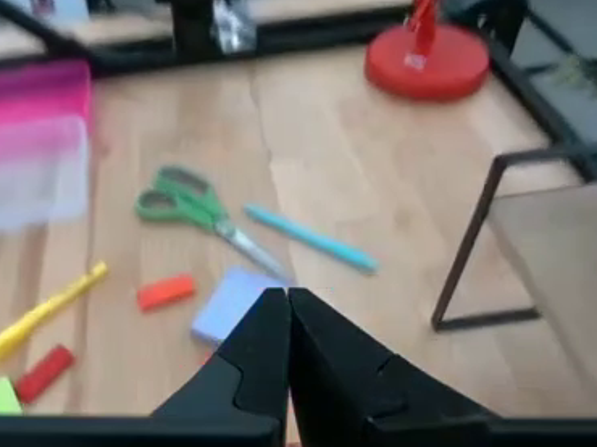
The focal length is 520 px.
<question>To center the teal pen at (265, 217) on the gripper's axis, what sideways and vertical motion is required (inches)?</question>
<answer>Aligning the claw with the teal pen at (265, 217) in gripper coordinates takes 0.8 in to the right and 4.7 in down.</answer>
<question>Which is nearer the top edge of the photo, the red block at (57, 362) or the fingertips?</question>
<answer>The fingertips are nearer the top of the photo than the red block at (57, 362).</answer>
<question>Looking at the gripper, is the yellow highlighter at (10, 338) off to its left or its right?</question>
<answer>From what I can see, left.</answer>
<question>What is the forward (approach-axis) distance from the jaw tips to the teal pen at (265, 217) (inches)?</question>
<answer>15.0 in in the pointing direction.</answer>
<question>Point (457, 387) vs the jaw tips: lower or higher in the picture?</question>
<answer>In the picture, point (457, 387) appears lower than the jaw tips.</answer>
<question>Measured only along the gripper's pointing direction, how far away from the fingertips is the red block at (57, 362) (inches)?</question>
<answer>Around 10.1 in to go.</answer>
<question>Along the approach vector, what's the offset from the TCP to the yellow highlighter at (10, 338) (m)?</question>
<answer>Still 0.276 m.</answer>
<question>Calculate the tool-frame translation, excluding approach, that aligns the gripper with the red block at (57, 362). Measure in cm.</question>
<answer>It's 15.1 cm to the left and 19.8 cm down.</answer>
